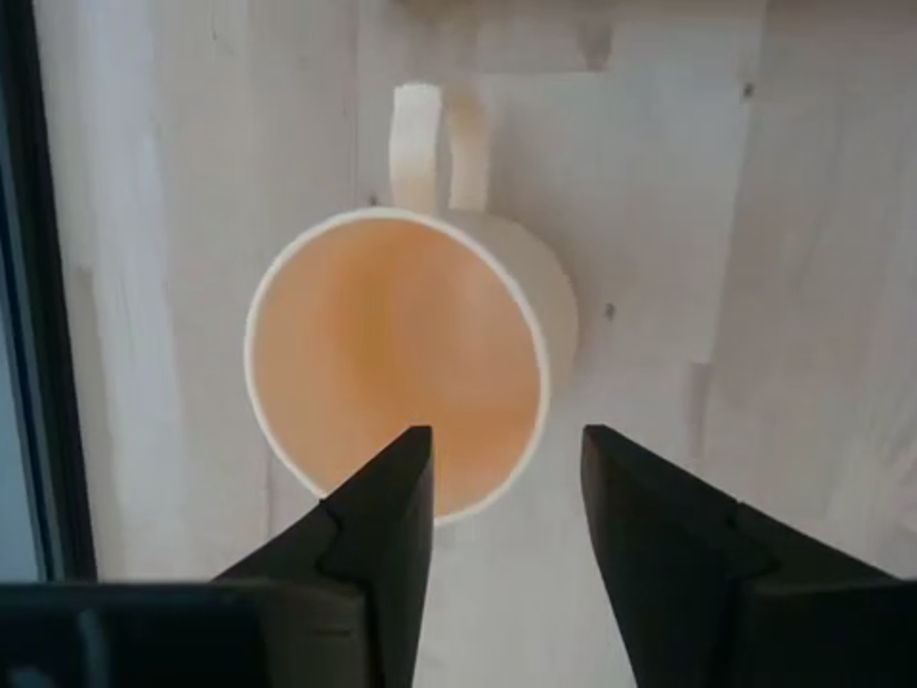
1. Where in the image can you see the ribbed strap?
I can't see the ribbed strap here.
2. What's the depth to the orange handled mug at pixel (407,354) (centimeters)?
25.9 cm
